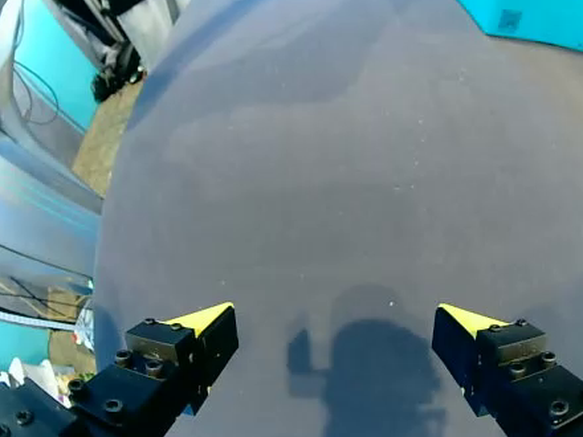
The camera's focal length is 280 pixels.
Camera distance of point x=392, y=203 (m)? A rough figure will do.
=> Approx. 0.26 meters
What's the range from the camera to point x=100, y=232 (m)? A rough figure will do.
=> Approx. 0.36 meters
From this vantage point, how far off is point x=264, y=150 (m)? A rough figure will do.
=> Approx. 0.32 meters
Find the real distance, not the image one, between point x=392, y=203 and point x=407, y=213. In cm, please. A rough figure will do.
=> Approx. 2 centimeters
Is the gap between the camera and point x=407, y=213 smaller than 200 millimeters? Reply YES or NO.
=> NO
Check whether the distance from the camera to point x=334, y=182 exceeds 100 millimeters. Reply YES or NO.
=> YES
